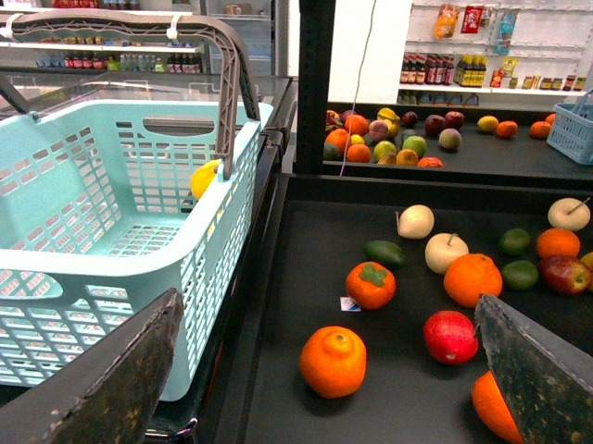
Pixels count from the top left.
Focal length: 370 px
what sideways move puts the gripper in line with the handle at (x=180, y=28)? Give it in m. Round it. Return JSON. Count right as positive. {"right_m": -0.10}
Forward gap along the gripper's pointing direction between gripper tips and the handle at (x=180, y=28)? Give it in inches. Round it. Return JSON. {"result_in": 10}
